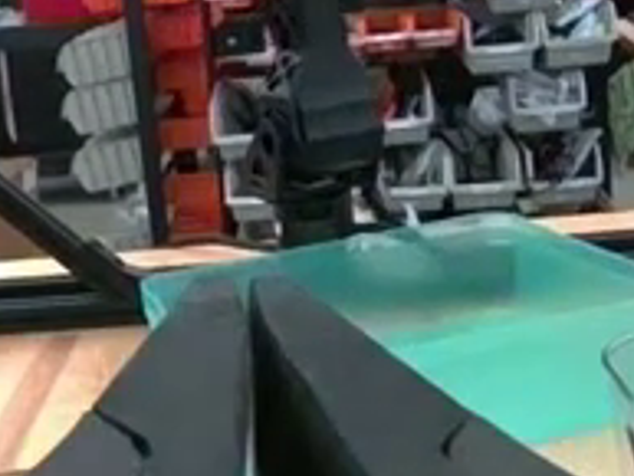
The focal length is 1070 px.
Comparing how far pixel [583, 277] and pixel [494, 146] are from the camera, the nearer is pixel [583, 277].
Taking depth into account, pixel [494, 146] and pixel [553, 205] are 0.18 m apart.
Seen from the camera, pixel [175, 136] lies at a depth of 2.78 m.
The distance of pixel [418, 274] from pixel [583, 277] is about 0.11 m.
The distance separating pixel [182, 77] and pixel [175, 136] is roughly 0.16 m.
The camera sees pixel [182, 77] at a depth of 2.73 m.
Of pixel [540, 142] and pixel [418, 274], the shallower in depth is pixel [418, 274].
